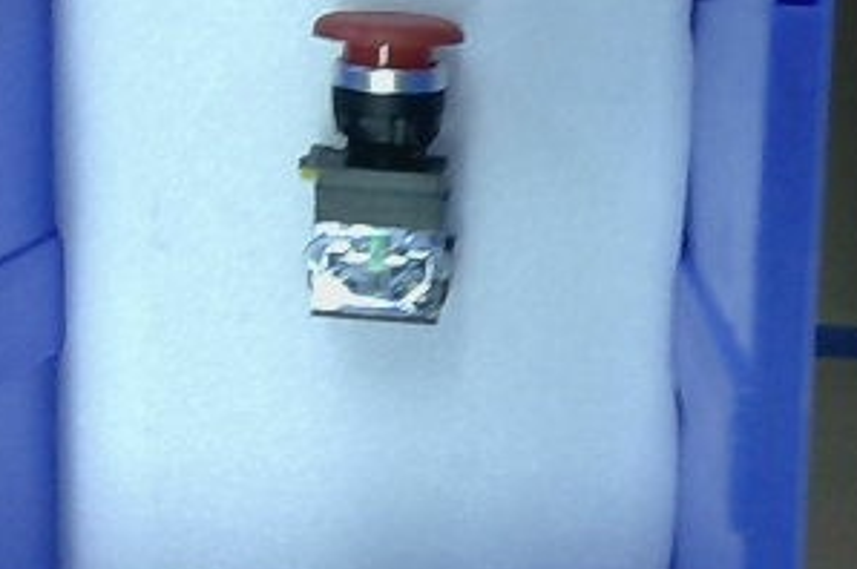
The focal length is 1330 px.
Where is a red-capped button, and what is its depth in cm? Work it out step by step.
Pixel: (381, 38)
Edges: (343, 40), (461, 40)
Size in pixels = 461 − 343 = 118 px
Physical size ≈ 2.9 cm
Depth = focal length × physical size ÷ size in pixels = 1330 × 2.9 ÷ 118 = 32.7 cm
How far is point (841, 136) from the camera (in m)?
0.366
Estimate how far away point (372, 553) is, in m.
0.359
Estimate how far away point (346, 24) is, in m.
0.331
